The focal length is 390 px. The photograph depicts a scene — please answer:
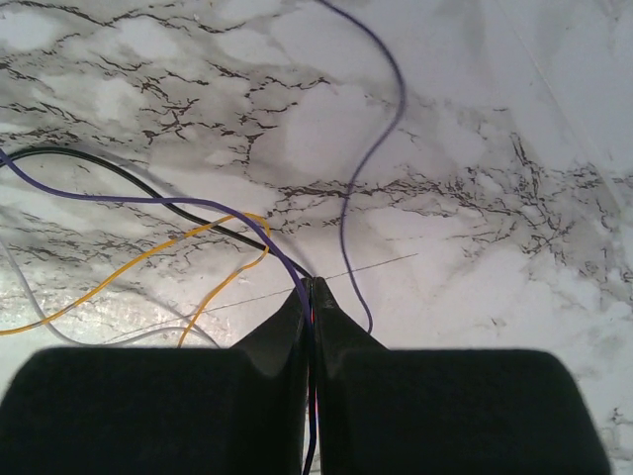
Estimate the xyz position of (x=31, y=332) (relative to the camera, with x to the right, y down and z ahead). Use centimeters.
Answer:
(-12.8, 4.2, 17.1)

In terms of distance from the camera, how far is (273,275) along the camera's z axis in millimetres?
193

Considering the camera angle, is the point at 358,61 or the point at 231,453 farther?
the point at 358,61

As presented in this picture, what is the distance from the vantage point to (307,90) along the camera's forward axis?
16.9 centimetres

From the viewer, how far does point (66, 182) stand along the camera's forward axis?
6.12 inches

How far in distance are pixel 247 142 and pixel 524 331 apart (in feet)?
0.701

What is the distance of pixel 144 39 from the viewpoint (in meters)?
0.147

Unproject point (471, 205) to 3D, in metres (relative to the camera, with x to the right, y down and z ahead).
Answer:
(0.083, -0.019, 0.211)

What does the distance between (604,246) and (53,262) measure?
12.23 inches

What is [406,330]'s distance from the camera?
0.227 m

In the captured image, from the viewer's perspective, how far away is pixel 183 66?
0.153 metres

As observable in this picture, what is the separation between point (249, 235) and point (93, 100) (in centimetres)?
8.3

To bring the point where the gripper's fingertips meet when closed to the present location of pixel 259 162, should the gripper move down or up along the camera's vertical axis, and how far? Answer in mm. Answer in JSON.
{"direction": "up", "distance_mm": 52}

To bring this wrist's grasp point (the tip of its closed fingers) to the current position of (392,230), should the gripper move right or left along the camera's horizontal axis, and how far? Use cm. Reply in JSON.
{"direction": "right", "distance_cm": 4.4}

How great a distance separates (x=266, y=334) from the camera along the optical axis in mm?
89

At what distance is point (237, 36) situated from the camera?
0.155m

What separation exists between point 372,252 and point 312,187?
0.049m

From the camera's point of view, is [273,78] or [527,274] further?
[527,274]

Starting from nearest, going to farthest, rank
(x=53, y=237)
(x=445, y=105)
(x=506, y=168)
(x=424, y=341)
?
(x=53, y=237)
(x=445, y=105)
(x=506, y=168)
(x=424, y=341)

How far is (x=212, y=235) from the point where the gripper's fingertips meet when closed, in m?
0.056

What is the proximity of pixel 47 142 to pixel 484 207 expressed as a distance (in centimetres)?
20.8

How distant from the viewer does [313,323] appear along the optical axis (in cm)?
9.9

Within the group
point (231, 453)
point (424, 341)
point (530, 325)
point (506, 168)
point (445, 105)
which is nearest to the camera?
point (231, 453)

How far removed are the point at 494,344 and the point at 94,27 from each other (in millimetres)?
268

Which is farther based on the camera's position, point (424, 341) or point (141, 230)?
point (424, 341)

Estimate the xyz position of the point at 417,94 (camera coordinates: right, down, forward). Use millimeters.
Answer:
(47, -68, 182)

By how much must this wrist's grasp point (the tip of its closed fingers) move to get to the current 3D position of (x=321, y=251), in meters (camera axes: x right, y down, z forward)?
(0.007, -0.012, 0.047)
